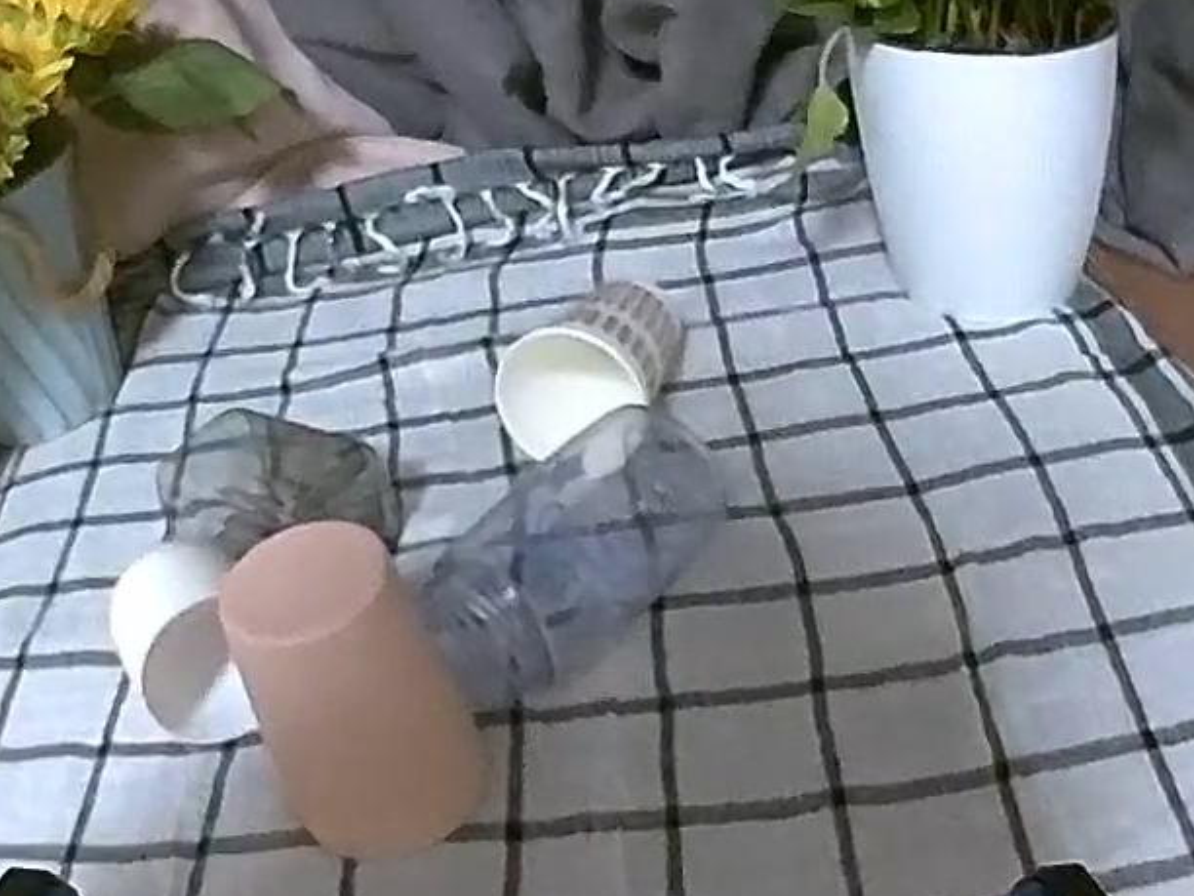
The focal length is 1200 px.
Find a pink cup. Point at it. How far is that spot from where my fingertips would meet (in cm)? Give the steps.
Where the fingertips would meet: at (550, 876), depth ≈ 12.9 cm
Pink cup: at (365, 723), depth ≈ 37.8 cm
Ahead = object depth - fingertip depth = 37.8 - 12.9 = 24.9 cm
Right of the fingertips ≈ -5.7 cm
Down from the fingertips ≈ 2.0 cm
Total distance = sqrt(ahead^2 + right^2 + down^2) = sqrt(24.9^2 + (-5.7)^2 + 2.0^2) = 25.6 cm
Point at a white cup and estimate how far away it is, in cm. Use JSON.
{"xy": [615, 344], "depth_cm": 52.2}
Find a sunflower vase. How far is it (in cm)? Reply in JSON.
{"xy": [18, 299], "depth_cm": 61.7}
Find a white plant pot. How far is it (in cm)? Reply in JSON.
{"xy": [984, 151], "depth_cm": 51.7}
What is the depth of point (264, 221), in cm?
74.9
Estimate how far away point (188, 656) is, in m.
0.451
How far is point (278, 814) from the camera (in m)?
0.438
